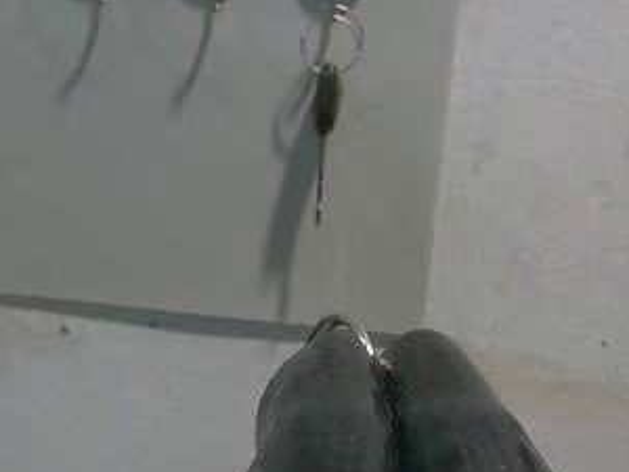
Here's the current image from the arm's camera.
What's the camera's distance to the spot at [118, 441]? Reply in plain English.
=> The spot at [118, 441] is at a depth of 48.9 centimeters.
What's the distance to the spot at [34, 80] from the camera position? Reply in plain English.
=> In this image, the depth of the spot at [34, 80] is roughly 47.2 centimeters.
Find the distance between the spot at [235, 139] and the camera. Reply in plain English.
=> The camera's distance to the spot at [235, 139] comes out to 46.2 centimeters.
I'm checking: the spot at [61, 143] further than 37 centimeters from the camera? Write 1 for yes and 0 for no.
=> 1
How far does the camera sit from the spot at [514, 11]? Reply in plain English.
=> From the lens, the spot at [514, 11] is about 45.0 centimeters away.
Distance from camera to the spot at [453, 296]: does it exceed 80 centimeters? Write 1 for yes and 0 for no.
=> 0
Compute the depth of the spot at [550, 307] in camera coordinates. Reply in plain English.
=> From where the picture was taken, the spot at [550, 307] is about 46.0 centimeters away.
